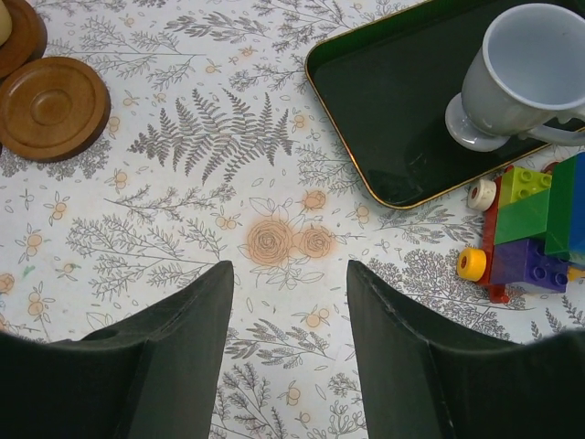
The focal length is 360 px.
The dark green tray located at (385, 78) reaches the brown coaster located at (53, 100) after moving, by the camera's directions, 0.327m left, 0.024m down and 0.008m back.
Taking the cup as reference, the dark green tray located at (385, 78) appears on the left side in the photo.
